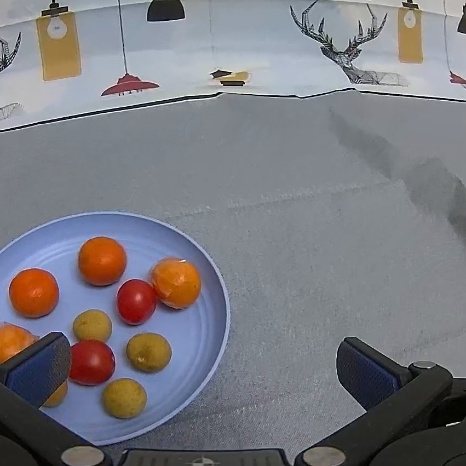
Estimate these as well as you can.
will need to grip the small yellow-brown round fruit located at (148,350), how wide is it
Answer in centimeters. Approximately 3.0 centimeters
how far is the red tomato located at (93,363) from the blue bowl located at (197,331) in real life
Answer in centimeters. Approximately 7.7 centimeters
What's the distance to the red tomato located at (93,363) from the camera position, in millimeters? Approximately 251 millimeters
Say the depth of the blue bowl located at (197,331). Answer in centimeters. Approximately 28.8 centimeters
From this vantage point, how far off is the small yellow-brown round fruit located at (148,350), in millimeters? Approximately 261 millimeters
